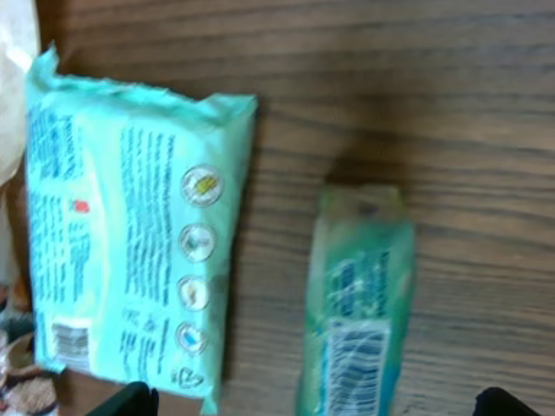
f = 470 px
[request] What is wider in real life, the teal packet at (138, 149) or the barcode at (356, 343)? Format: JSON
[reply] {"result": "teal packet"}
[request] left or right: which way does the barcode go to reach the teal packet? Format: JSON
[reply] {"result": "left"}
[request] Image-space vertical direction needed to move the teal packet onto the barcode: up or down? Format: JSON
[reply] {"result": "down"}
